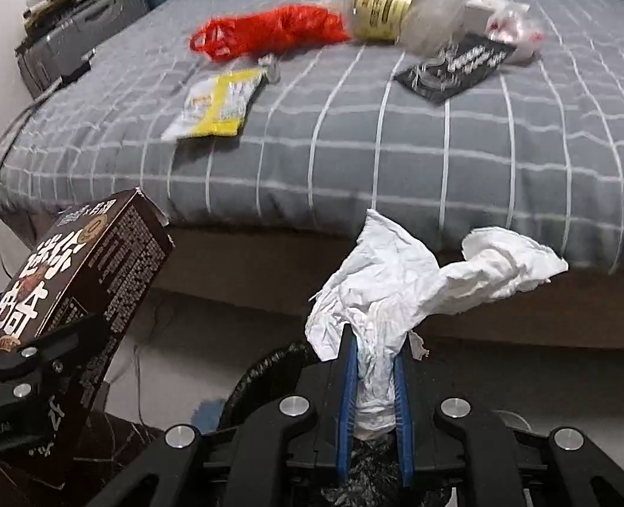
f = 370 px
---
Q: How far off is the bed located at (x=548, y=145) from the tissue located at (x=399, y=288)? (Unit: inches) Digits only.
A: 7.3
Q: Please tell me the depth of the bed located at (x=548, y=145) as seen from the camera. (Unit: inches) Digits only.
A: 8.5
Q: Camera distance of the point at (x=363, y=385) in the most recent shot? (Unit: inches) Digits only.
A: 4.3
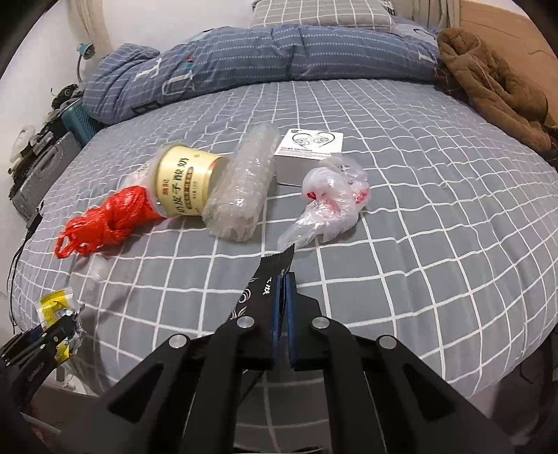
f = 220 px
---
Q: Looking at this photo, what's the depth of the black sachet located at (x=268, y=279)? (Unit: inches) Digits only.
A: 4.5
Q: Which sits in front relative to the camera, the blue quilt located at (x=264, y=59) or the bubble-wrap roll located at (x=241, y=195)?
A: bubble-wrap roll
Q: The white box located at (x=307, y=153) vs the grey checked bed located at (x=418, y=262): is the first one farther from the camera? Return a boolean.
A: True
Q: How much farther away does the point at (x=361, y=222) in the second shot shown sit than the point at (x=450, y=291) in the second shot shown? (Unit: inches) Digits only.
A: 2.4
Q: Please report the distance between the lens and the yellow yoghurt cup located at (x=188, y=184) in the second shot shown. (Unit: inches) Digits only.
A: 7.3
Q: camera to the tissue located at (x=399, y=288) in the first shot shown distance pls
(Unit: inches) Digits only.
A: 5.2
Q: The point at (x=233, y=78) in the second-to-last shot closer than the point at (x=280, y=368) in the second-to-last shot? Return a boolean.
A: True
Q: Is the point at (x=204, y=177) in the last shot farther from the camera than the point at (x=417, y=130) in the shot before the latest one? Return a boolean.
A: False
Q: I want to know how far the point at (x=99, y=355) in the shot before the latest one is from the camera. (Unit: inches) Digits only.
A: 5.7
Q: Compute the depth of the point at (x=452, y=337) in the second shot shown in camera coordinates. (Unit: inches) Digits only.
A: 4.6
